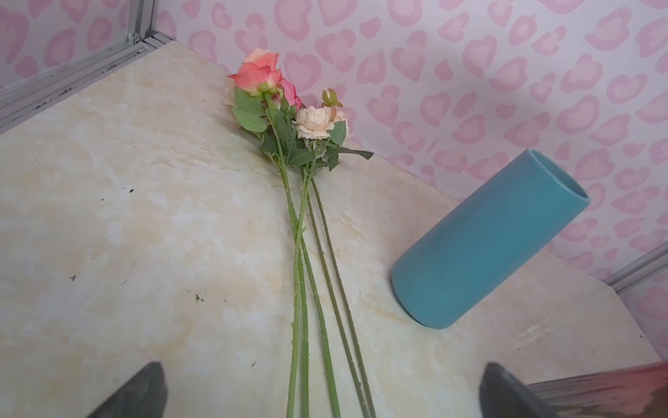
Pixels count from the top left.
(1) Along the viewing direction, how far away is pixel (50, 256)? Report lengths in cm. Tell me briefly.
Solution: Looks like 25.3 centimeters.
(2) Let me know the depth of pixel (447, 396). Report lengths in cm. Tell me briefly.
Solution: Roughly 36.5 centimeters.
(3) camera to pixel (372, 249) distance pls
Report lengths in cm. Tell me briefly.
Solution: Looks like 46.2 centimeters.
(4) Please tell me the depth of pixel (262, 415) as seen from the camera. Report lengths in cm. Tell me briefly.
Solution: That's 26.1 centimeters.
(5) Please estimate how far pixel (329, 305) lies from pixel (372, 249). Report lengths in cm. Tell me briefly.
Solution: I'd say 12.4 centimeters.
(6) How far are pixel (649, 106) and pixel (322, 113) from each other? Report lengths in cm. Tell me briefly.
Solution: The distance is about 60.8 centimeters.
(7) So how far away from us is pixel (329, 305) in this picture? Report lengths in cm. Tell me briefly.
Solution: Around 36.3 centimeters.
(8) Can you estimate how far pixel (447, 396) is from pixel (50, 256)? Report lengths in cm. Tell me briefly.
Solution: Roughly 40.0 centimeters.
